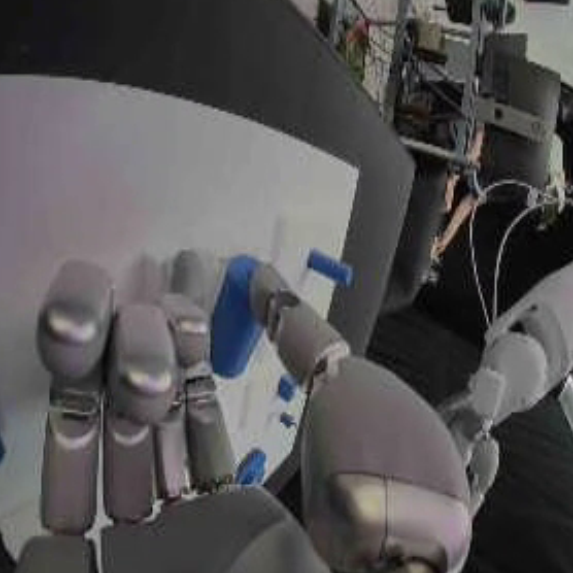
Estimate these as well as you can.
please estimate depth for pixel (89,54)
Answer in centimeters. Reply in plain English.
Depth: 8.0 cm.
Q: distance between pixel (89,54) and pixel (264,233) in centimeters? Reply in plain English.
Looks like 14.6 cm.
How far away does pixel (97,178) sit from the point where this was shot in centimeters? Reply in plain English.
9.7 cm or so.
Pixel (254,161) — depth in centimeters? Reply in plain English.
17.6 cm or so.
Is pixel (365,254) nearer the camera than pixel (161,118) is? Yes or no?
No
